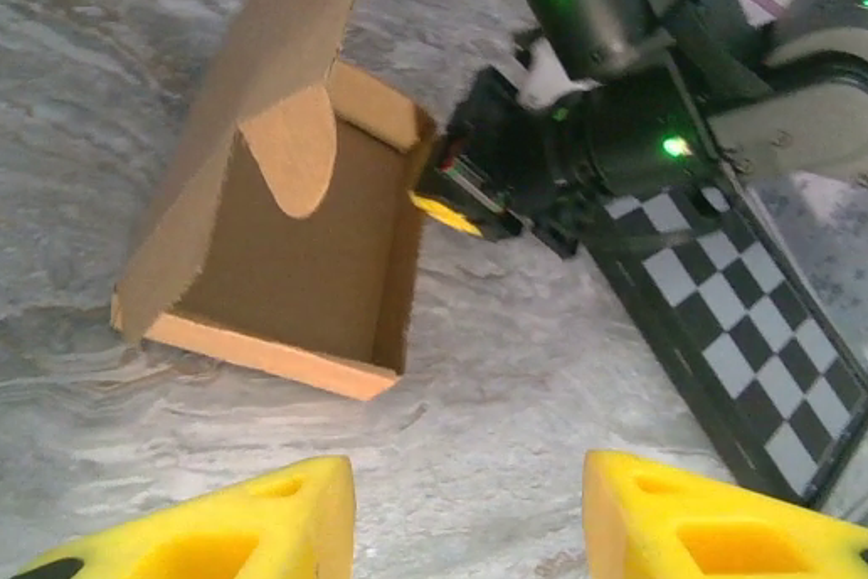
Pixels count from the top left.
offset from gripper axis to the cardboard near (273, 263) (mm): 111 to the left and 107 down
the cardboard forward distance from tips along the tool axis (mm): 272
